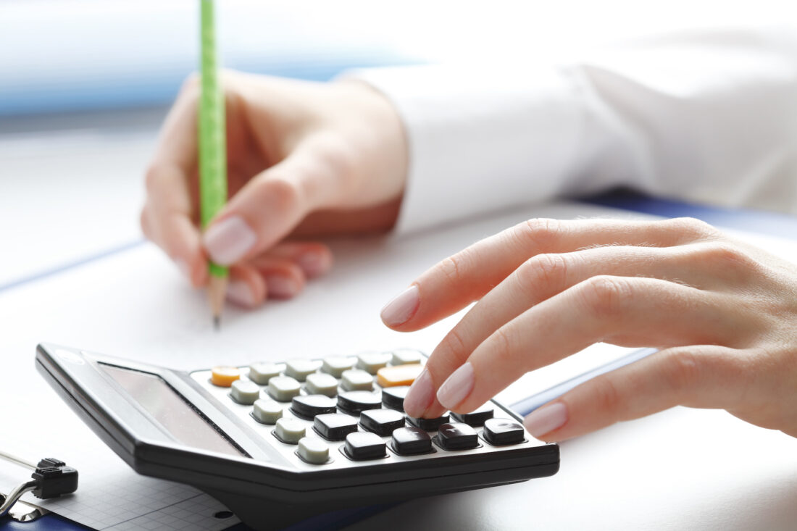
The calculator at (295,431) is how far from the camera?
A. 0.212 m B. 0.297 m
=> B
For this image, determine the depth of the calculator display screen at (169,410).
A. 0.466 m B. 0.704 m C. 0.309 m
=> C
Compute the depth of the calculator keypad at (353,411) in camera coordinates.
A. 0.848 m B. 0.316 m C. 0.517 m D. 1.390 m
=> B
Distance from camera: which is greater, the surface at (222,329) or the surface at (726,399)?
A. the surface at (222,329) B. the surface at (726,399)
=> A
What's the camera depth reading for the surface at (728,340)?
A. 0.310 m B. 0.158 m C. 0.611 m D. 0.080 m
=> A
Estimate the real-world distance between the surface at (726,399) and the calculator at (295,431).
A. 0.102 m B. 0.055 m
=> A
